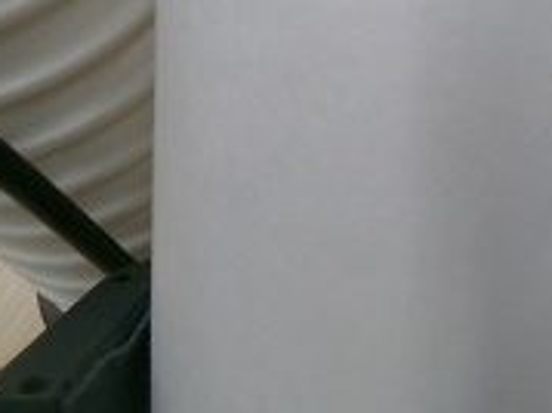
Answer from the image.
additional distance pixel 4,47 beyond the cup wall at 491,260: 6.9 cm
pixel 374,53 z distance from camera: 5.4 cm
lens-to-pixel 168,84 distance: 6.9 cm
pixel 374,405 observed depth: 5.4 cm
